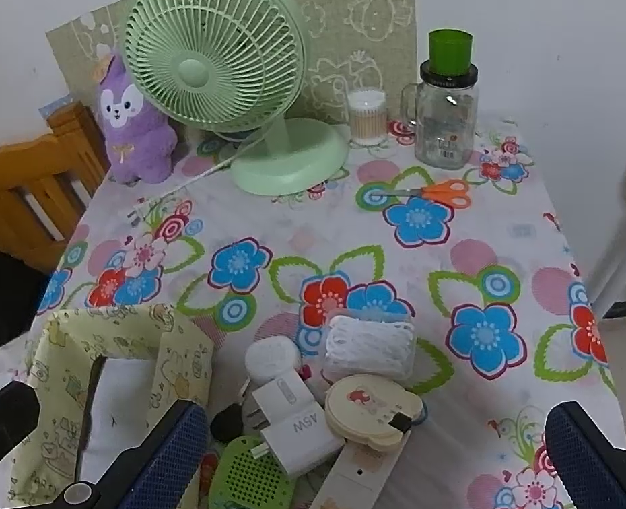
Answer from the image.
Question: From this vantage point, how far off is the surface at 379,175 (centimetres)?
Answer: I'd estimate 55.3 centimetres.

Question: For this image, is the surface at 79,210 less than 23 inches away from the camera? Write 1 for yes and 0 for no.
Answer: 0

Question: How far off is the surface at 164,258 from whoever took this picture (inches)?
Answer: Estimated at 20.6 inches.

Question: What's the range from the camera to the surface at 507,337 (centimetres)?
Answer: Roughly 36.6 centimetres from the viewpoint.

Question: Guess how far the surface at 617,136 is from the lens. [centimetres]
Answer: 59.7 centimetres, roughly.

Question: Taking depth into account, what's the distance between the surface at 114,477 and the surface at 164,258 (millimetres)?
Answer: 477 millimetres

